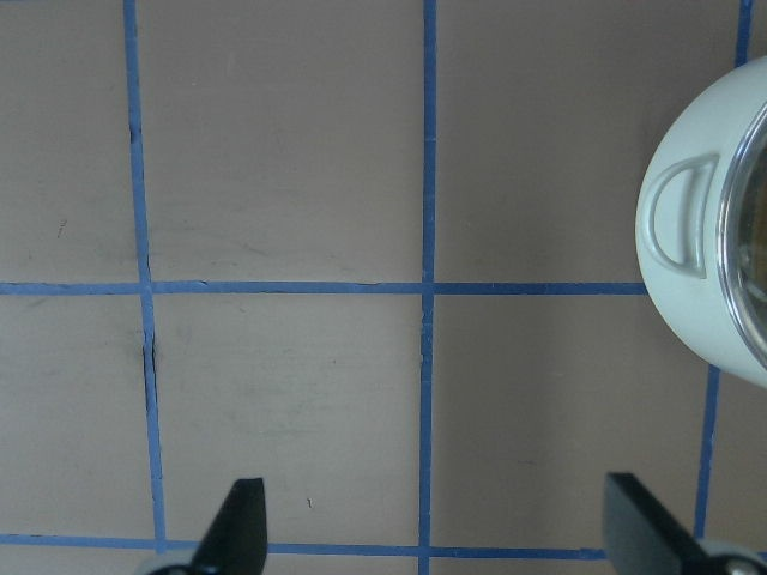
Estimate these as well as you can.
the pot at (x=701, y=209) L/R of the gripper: right
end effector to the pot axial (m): 0.17
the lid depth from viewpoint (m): 0.31
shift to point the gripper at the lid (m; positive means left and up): [-0.19, +0.07]
